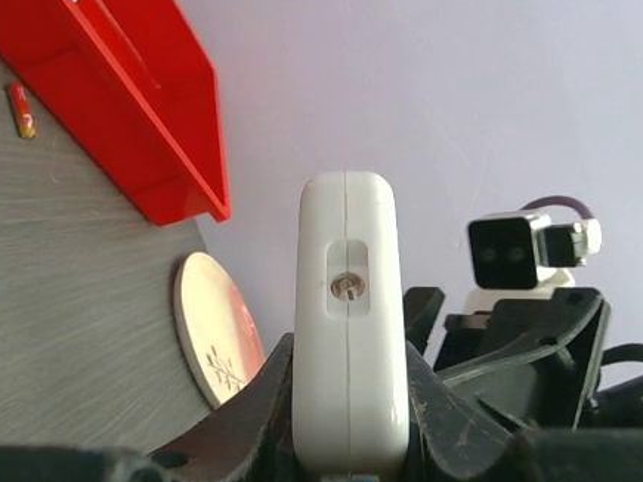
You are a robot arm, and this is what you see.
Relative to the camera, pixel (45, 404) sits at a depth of 14 inches.
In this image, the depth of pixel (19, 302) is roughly 15 inches.
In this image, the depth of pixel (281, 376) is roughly 5 inches.
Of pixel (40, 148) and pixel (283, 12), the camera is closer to pixel (40, 148).
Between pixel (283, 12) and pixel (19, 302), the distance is 21 inches.
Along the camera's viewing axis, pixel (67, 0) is 17 inches out.
